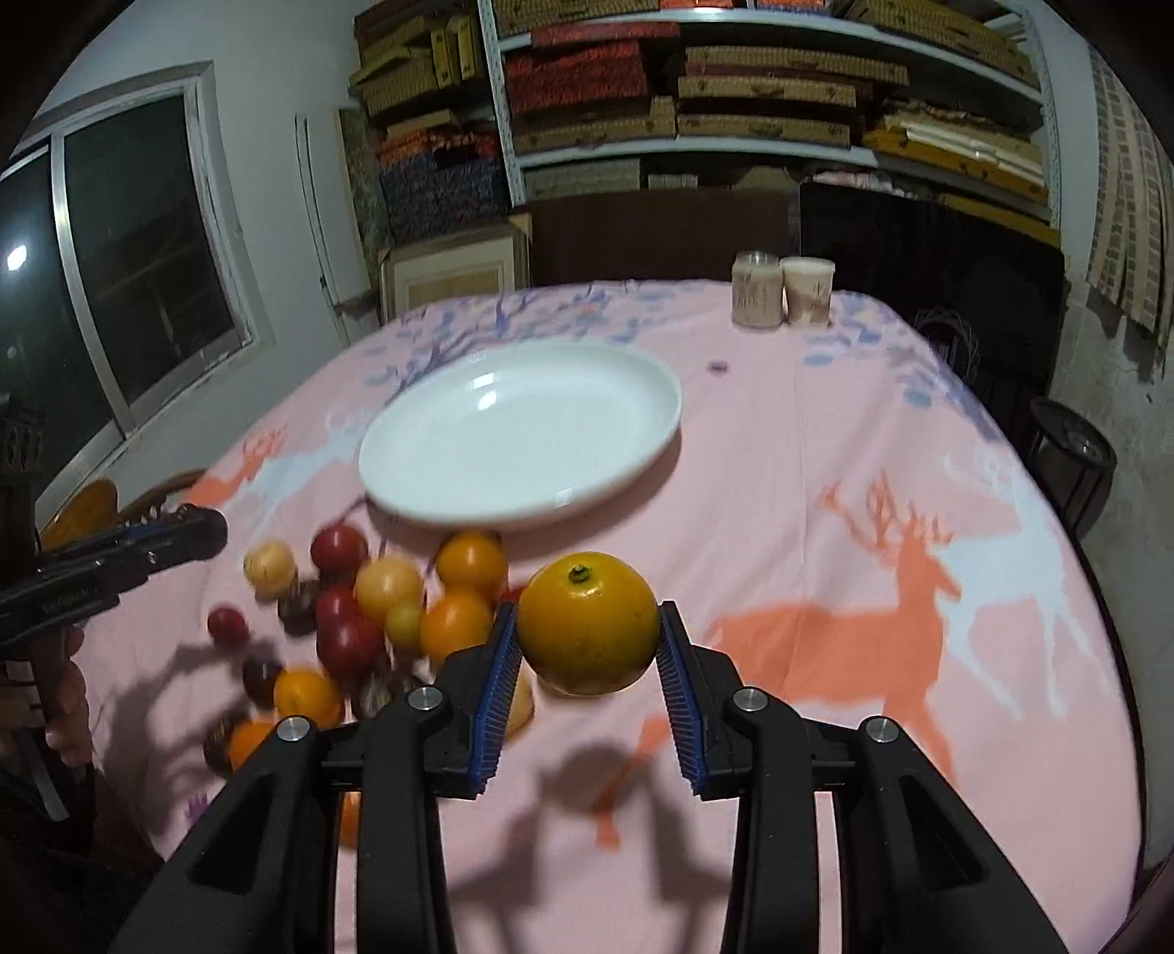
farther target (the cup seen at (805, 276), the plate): the cup
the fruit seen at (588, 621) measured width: 3.5 cm
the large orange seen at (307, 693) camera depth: 17.5 cm
